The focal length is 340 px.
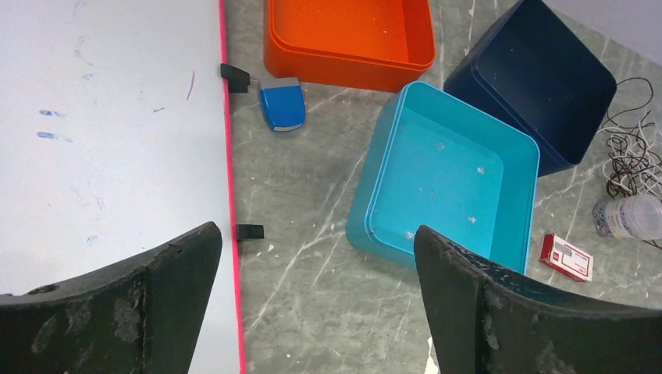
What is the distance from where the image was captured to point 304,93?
0.378m

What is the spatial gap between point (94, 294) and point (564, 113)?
0.602 metres

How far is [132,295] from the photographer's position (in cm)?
8.2

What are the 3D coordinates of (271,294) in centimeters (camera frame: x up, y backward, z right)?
(-10.0, -32.1, -5.6)

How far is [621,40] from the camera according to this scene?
1.907 ft

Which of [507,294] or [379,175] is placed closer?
[507,294]

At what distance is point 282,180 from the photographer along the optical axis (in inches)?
13.73

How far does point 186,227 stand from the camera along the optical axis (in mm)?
259

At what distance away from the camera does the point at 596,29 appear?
570 millimetres

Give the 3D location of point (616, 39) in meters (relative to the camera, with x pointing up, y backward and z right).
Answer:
(0.261, -0.581, 0.499)

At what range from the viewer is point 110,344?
0.074m

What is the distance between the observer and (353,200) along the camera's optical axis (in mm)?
365

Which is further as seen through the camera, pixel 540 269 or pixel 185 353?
pixel 540 269

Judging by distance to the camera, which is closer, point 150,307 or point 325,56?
point 150,307

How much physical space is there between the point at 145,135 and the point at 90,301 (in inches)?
7.94

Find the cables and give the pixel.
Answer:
(628, 152)

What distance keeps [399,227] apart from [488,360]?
297 mm

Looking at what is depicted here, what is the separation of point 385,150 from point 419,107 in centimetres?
10.5
